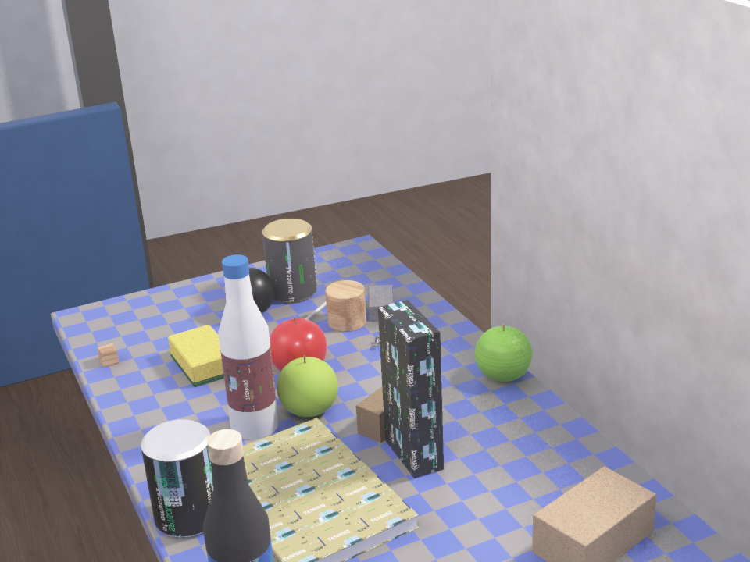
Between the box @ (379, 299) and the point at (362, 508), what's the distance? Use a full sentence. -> The actual distance between the box @ (379, 299) and the point at (362, 508) is close to 0.47 m.
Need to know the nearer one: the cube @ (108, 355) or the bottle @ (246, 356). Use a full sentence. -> The nearer to the camera, of the cube @ (108, 355) and the bottle @ (246, 356), is the bottle.
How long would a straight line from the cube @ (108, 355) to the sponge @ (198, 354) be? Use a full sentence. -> A string stretched from the cube @ (108, 355) to the sponge @ (198, 354) would measure 0.14 m.
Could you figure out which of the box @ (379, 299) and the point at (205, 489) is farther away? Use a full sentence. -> Checking the box @ (379, 299) against the point at (205, 489), the farther from the camera turns out to be the box @ (379, 299).
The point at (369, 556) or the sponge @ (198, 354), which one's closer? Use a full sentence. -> In this photo, of the sponge @ (198, 354) and the point at (369, 556), the one closer to the camera is the point at (369, 556).
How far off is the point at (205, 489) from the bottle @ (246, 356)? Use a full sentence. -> The 3D distance between the bottle @ (246, 356) and the point at (205, 489) comes to 0.18 m.
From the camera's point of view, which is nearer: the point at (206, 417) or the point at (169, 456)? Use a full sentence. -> Of the point at (206, 417) and the point at (169, 456), nearest the camera position is the point at (169, 456).
